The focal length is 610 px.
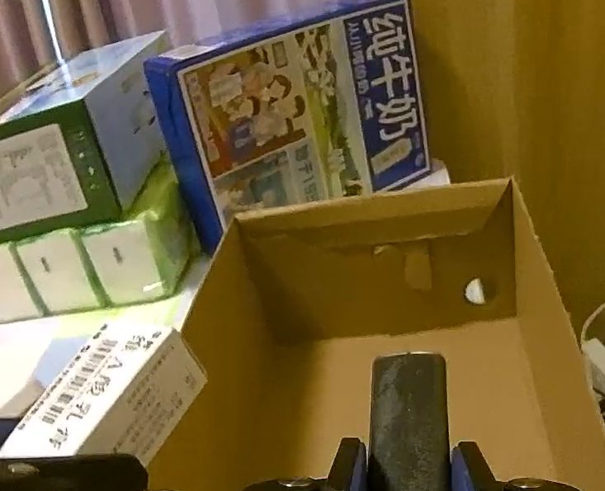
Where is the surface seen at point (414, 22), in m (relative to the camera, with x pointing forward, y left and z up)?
(0.703, -0.126, 0.270)

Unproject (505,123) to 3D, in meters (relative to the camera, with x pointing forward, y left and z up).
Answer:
(0.760, -0.257, 0.162)

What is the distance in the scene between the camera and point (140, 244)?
60.6cm

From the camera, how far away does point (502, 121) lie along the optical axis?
29.84 inches

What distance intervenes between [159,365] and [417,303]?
0.326 m

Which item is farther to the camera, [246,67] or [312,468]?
[246,67]

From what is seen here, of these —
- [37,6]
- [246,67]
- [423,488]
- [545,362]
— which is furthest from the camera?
[37,6]

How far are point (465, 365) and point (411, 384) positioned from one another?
0.324 meters

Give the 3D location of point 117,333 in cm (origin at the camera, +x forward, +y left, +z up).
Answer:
(20.8, 6.5, -2.9)

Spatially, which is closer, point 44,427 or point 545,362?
point 44,427

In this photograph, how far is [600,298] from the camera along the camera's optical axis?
0.887 metres

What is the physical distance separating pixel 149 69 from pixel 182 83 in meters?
0.067

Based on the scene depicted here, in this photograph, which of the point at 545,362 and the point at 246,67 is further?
the point at 246,67

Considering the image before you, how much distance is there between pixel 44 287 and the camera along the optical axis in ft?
2.115

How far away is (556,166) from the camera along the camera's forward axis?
30.95 inches

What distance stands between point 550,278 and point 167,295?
16.57 inches

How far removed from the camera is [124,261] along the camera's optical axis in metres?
0.616

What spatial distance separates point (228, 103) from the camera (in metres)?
0.575

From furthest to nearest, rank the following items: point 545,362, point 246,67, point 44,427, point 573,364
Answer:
point 246,67 → point 545,362 → point 573,364 → point 44,427

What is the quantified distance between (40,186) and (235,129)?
0.206 metres

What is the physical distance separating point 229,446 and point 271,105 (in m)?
0.342

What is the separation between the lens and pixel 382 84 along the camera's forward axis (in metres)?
0.662

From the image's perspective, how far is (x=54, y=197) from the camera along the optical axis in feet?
1.942
